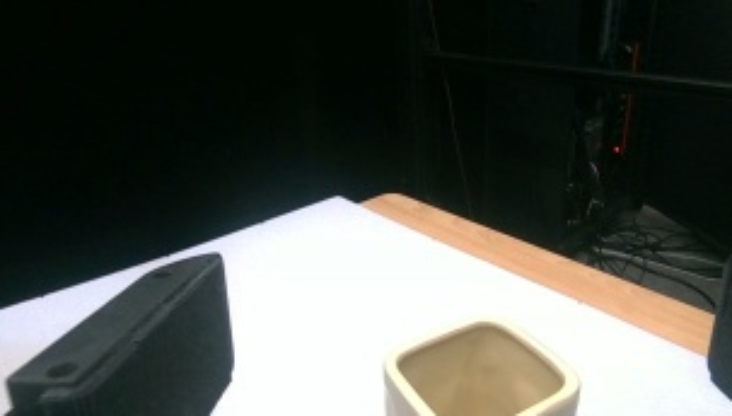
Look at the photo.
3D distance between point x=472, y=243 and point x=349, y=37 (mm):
1011
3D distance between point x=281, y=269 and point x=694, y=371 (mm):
412
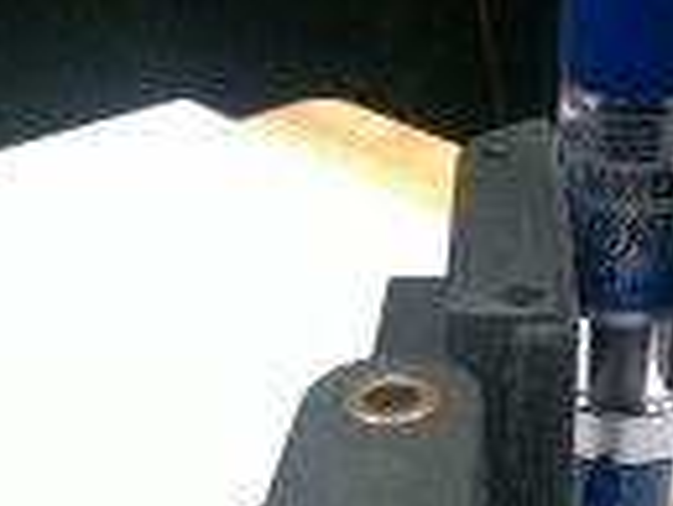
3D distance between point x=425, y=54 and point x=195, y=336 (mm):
1189
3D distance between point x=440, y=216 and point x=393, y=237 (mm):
65
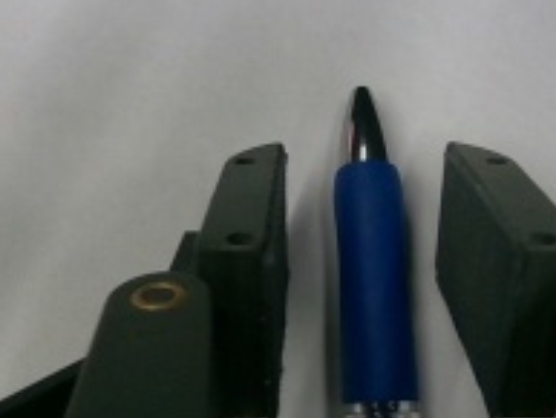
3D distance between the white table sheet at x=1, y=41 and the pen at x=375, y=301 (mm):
88
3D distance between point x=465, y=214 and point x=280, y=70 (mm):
51
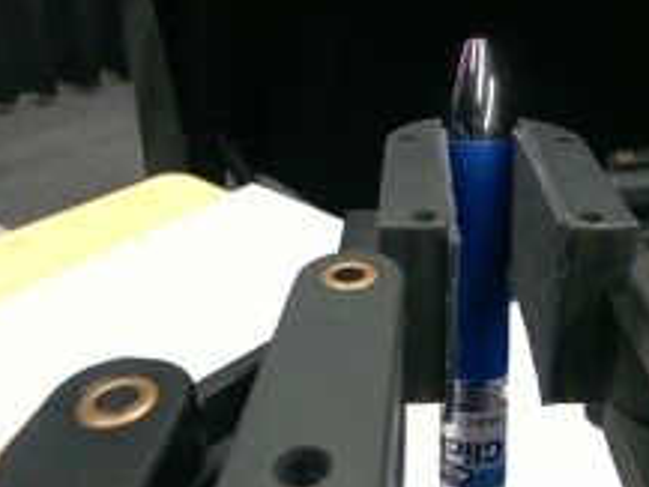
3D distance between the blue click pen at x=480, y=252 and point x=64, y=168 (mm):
2050
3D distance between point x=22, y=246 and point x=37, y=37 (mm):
2027
